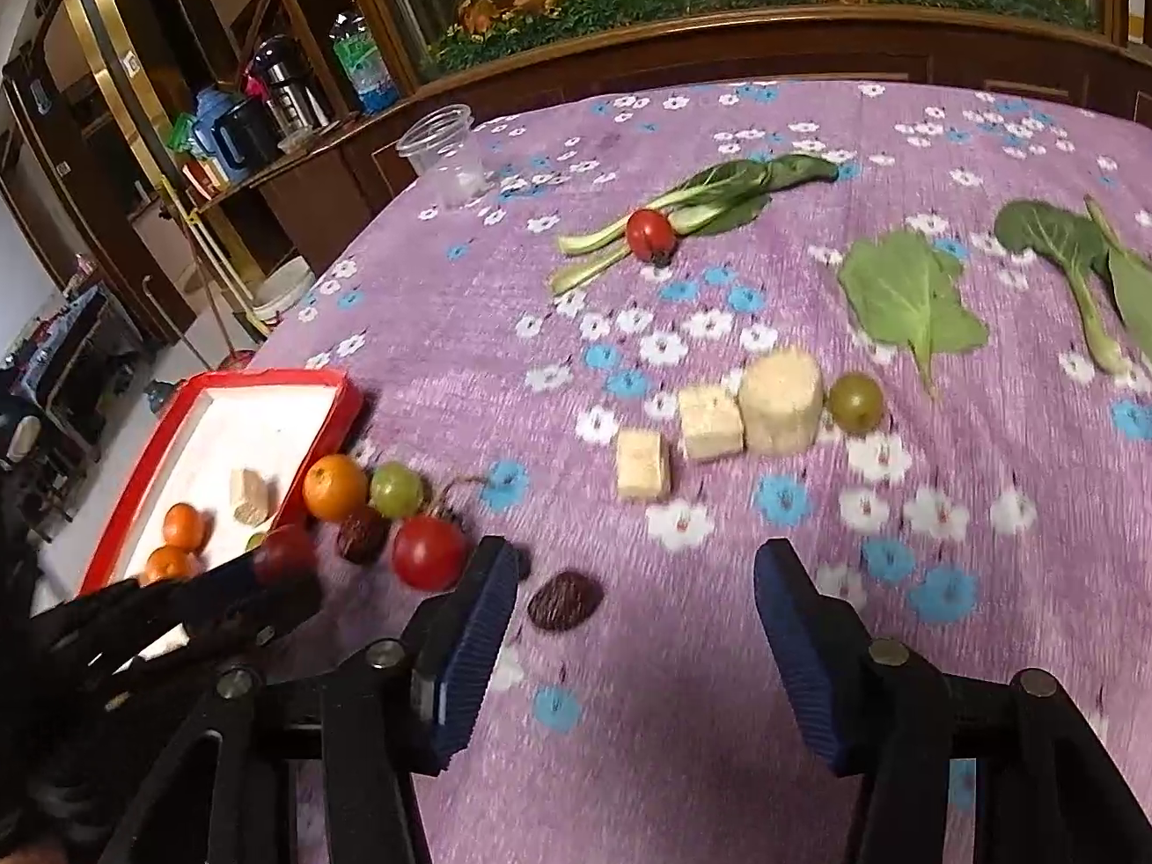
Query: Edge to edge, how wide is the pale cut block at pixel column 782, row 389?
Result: 0.033m
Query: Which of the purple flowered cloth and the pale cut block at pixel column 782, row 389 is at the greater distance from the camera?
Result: The pale cut block
